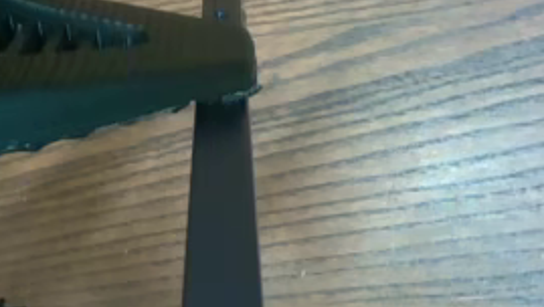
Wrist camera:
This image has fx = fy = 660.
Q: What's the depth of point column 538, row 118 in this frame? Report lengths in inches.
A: 10.6 in
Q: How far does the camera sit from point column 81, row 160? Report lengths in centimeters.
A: 31.0 cm
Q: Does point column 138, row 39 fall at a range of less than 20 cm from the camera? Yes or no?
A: Yes
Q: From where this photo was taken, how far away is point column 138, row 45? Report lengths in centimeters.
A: 9.1 cm
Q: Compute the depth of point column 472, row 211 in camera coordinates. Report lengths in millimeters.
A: 266 mm
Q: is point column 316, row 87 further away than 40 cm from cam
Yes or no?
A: No
